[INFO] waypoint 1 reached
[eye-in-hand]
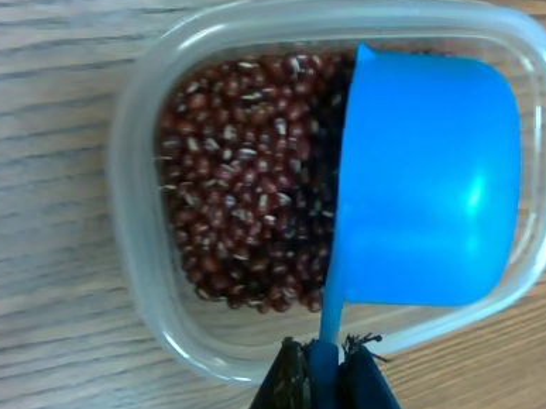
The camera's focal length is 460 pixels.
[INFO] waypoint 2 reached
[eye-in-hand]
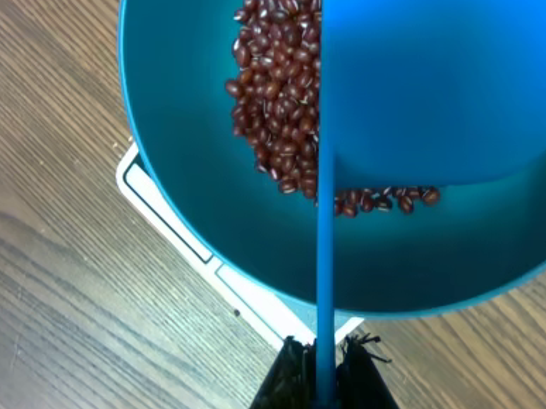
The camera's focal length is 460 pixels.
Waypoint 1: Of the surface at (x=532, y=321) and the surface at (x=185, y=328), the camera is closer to the surface at (x=185, y=328).
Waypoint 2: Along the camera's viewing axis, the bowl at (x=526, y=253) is 13.5 cm out.
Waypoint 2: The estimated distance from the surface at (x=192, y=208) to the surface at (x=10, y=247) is 20.4 cm.
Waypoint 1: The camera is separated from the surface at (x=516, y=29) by 14.7 cm.
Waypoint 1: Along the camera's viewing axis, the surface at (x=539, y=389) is 29.7 cm out.
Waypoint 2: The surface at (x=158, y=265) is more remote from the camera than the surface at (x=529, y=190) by 12.2 cm.
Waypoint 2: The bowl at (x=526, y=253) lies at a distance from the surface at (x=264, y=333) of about 15.3 cm.
